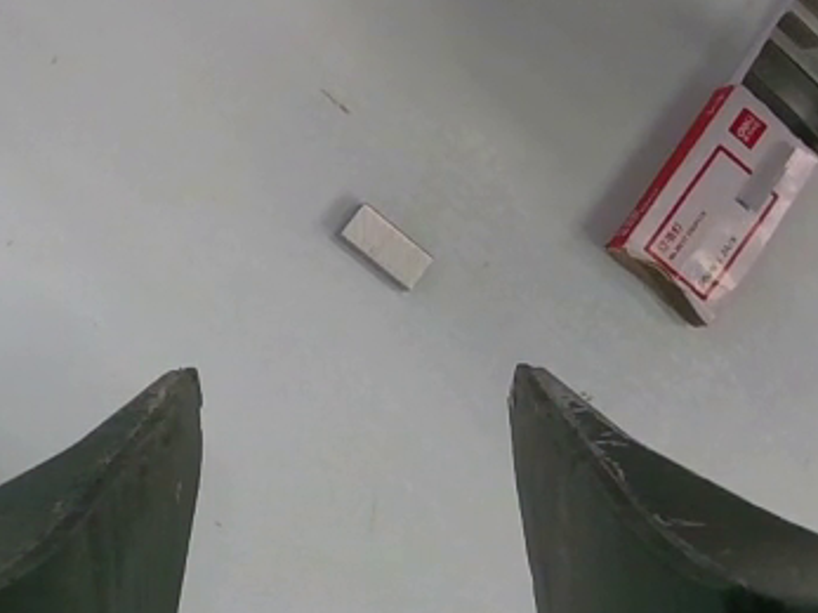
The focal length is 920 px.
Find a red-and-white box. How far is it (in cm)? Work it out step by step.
Location: (708, 215)
Edge pixels: (664, 164), (769, 236)
Apparent span = √((769 - 664)² + (236 - 164)²) = 127 px
Actual span ≈ 4.2 cm
Depth = focal length · actual span / apparent span = 920 · 4.2 / 127 = 30.4 cm
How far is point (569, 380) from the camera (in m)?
0.29
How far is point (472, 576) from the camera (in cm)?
28.2
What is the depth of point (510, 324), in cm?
28.7
